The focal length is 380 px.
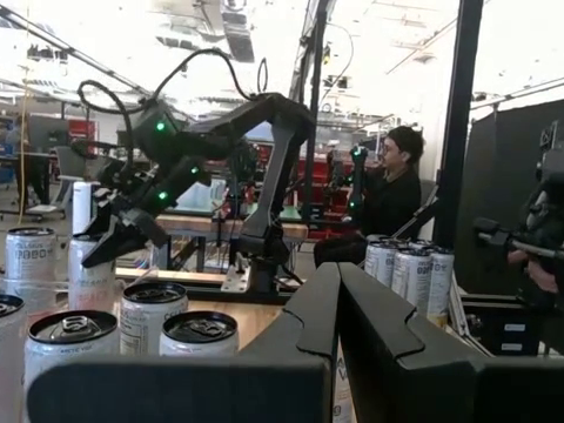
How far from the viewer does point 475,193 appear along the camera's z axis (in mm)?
3225

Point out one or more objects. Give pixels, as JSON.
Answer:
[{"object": "person", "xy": [390, 187]}]

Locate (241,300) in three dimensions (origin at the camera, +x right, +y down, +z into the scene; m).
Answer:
(-0.081, 0.180, 0.778)

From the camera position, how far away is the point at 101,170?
0.51 metres

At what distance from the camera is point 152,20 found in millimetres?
4320

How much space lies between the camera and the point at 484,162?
315.2 cm

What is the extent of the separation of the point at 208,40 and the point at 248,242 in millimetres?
4319

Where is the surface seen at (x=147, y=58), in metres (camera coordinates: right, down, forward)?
(-1.619, -1.856, 4.714)

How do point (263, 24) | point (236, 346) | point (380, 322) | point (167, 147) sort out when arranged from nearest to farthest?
point (380, 322) → point (236, 346) → point (167, 147) → point (263, 24)

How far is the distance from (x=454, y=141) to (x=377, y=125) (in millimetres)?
4320

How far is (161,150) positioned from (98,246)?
0.15 meters

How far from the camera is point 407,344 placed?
6.0 cm

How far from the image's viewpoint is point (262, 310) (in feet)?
2.40

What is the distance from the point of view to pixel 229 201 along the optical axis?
2139 mm

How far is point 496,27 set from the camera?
3.34 metres

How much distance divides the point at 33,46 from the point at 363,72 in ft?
12.94

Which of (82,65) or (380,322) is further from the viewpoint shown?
(82,65)
